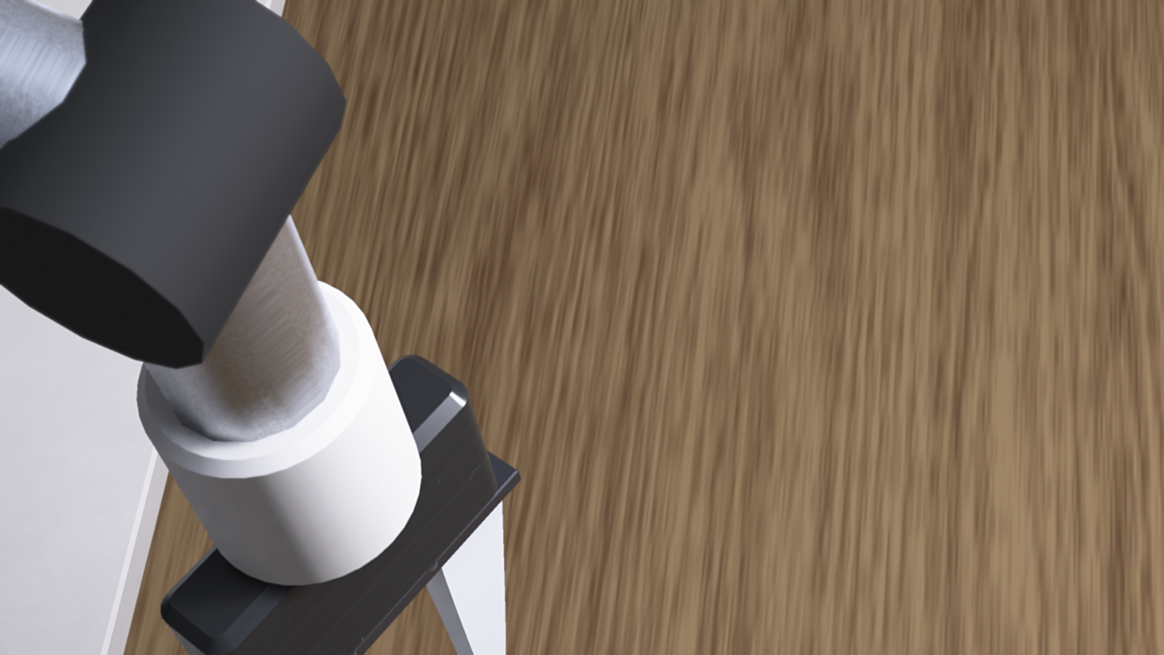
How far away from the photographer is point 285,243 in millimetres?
362

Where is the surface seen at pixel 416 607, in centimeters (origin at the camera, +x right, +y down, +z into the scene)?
(-12.9, 21.7, 136.4)

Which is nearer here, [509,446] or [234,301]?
[234,301]

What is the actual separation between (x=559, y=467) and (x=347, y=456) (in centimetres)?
102.1

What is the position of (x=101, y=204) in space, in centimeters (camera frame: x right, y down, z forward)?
(-8.6, -2.2, 31.3)

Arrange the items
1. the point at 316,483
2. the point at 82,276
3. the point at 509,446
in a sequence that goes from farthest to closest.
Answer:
1. the point at 509,446
2. the point at 316,483
3. the point at 82,276

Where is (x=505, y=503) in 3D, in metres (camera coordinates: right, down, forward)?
(-0.061, 0.141, 1.403)

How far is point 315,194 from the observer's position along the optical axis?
1519mm

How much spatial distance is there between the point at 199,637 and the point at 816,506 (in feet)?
3.347

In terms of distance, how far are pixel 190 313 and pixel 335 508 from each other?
98mm

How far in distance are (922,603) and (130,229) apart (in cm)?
114.3

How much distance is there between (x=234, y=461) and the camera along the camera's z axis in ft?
1.276

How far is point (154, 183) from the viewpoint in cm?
31.8

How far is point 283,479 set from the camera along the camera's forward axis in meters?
0.392

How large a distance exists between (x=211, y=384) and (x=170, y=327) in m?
0.043

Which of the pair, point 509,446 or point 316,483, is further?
point 509,446

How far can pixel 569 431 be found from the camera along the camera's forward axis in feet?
4.694

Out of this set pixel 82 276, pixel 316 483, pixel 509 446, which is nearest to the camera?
pixel 82 276

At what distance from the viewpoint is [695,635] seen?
1.361 meters

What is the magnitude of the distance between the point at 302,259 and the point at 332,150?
3.879 ft

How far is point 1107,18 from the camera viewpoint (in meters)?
1.625

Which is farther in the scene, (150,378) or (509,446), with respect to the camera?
(509,446)

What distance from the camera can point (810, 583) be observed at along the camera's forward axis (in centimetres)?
138.2
